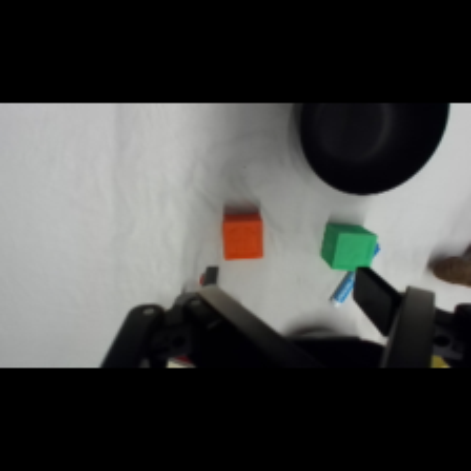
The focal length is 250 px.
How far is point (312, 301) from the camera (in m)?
0.443
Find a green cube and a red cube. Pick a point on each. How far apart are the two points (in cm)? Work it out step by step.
Green cube: at (347, 244), depth ≈ 36.1 cm
Red cube: at (242, 234), depth ≈ 35.5 cm
Offset in the image plane ≈ 15.0 cm
Depth offset = 36.1 - 35.5 = 0.6 cm
Total distance = sqrt(offset in the image plane^2 + depth offset^2) = sqrt(15.0^2 + 0.6^2) = 15.0 cm
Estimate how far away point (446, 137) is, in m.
0.366
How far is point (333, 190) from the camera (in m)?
0.386
